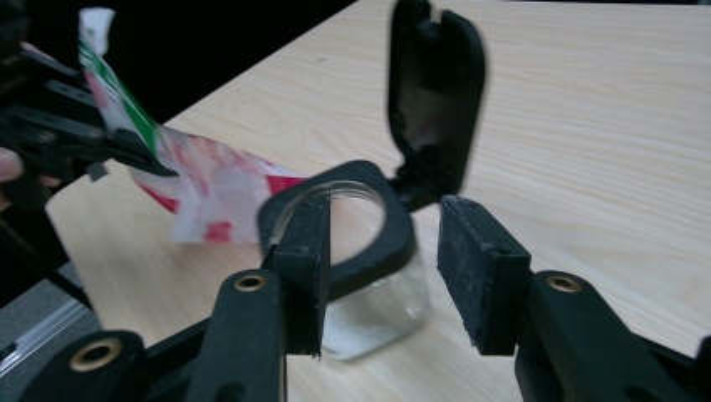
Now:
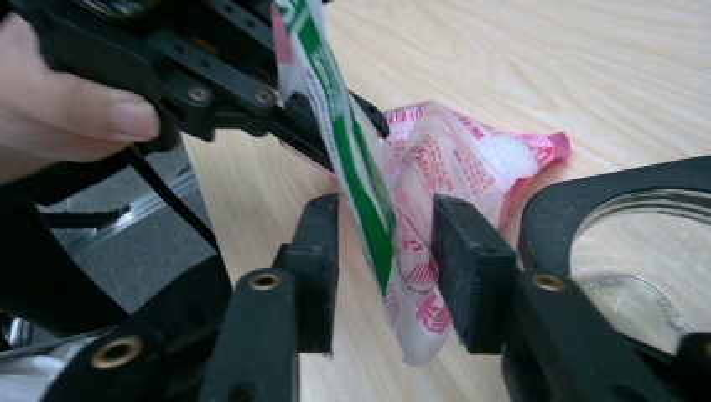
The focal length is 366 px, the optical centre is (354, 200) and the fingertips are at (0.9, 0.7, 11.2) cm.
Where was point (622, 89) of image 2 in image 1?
[381, 136]
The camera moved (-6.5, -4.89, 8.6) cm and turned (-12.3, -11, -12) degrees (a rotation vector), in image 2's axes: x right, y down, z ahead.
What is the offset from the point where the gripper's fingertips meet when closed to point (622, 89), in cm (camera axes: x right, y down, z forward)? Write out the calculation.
In image 1: (381, 136)
Lens distortion: small
Without the rotation = (381, 136) rotated by (12.3, 11, 12) degrees = (480, 62)
Disparity in x = 480 − 622 = -142 px
Pixels from centre = 480 − 354 = 126 px
Depth = (focal length × move right − pixels from centre × move ahead) / disparity = (366 × (-6.5) − 126 × 8.6) / (-142) = (-2379 − 1083.6) / (-142) = -3462.6 / (-142) = 24.4 cm
Right of the camera ≈ 18.1 cm
Down from the camera ≈ -7.5 cm
From the fingertips = (right, down, depth) − fingertips = (18.1, -7.5, 24.4) − (0.9, 0.7, 11.2) = (17.2, -8.2, 13.2) cm
Between the fingers? no
